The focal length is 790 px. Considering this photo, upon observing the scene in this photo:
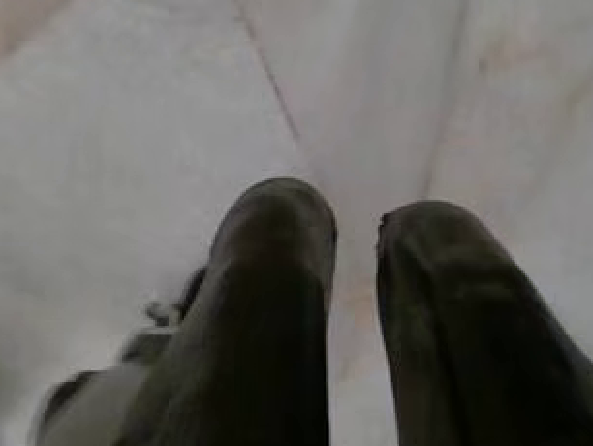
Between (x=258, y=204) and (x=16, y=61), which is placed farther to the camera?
(x=16, y=61)

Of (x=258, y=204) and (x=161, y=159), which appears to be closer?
(x=258, y=204)

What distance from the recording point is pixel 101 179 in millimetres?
647

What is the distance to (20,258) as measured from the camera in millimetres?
653

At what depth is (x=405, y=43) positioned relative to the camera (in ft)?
2.09

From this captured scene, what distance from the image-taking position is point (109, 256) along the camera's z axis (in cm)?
65.1

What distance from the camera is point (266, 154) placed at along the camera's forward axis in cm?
64.3

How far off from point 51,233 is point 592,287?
0.46 metres

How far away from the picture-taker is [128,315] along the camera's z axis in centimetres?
65.4

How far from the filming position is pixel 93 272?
25.69 inches

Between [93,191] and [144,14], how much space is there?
0.15 meters

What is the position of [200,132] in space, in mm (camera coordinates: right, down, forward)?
(-80, -75, 642)

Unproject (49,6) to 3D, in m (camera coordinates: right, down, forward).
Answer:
(-0.207, -0.180, 0.638)

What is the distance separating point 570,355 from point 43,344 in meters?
0.64

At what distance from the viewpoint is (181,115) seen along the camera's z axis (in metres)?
0.64

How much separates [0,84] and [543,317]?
0.64 m

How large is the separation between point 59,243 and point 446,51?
36.0 cm

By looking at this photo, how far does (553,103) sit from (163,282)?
356 millimetres

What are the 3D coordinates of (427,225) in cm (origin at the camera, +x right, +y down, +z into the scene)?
(1.5, 0.0, 9.0)

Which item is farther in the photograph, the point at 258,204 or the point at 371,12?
the point at 371,12

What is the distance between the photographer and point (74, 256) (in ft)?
2.14
